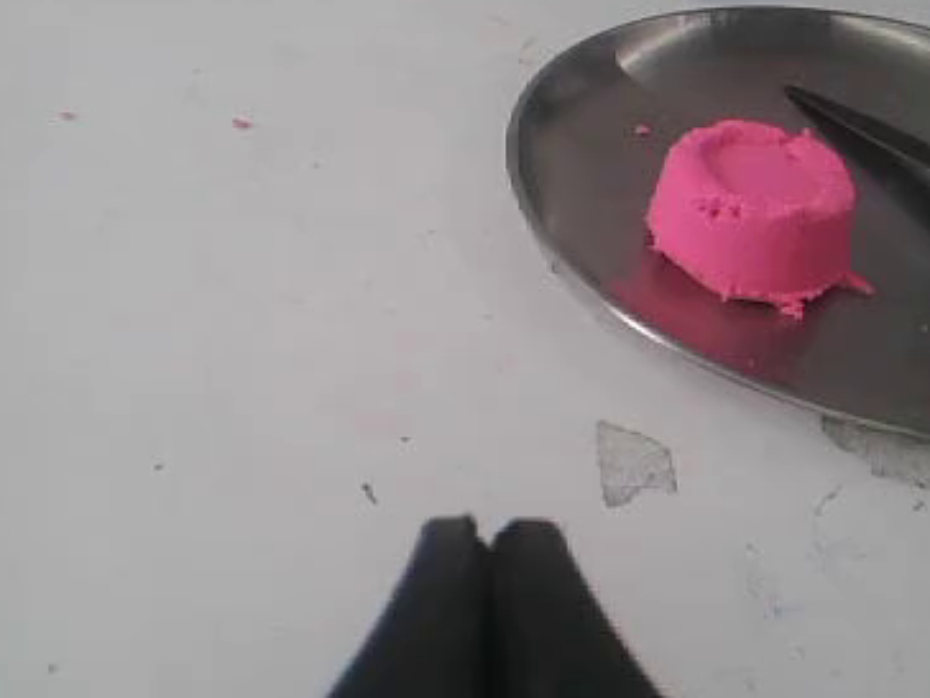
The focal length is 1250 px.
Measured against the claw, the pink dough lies right.
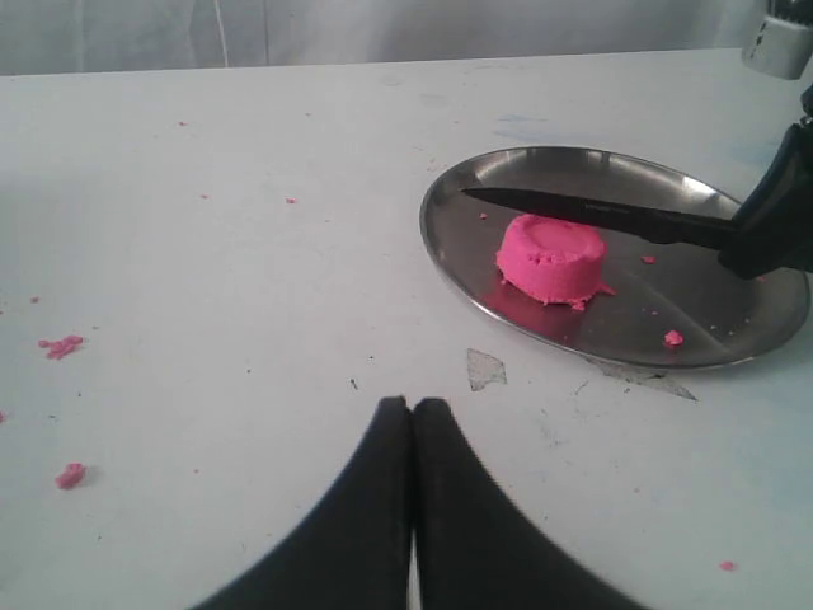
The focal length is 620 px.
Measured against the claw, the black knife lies right.
